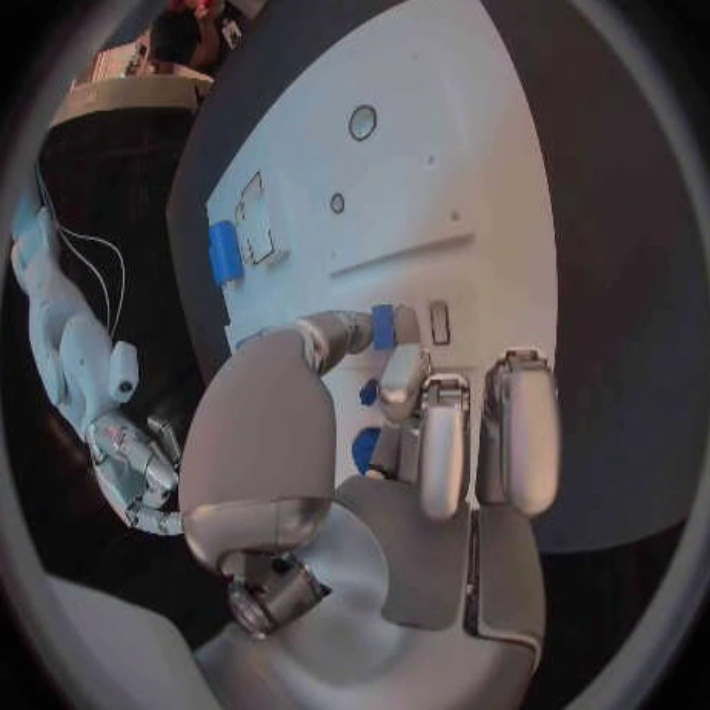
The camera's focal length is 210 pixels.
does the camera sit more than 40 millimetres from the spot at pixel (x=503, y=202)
Yep.
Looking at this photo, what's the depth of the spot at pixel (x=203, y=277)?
Roughly 317 millimetres.
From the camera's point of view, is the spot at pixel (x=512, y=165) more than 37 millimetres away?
Yep.
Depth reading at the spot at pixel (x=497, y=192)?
Roughly 88 millimetres.
